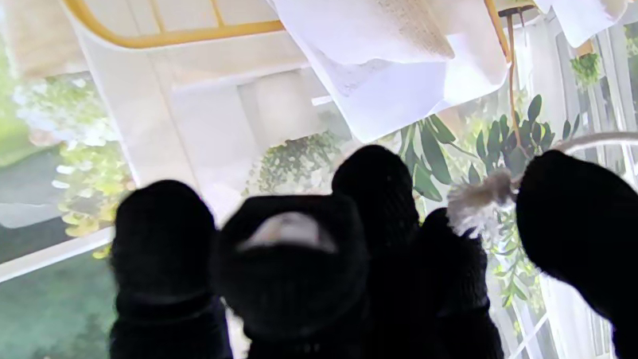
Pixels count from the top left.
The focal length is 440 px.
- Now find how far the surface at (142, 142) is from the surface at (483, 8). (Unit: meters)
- 0.448 m
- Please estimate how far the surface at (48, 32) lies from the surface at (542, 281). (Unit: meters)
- 0.726 m
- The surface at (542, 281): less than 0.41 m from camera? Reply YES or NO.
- NO
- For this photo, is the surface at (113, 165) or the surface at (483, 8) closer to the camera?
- The surface at (113, 165)
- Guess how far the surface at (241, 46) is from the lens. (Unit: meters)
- 0.427 m
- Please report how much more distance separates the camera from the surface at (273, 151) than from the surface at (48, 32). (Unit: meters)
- 0.083 m
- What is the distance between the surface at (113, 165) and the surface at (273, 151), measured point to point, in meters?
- 0.142 m
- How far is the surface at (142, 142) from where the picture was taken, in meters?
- 0.392 m
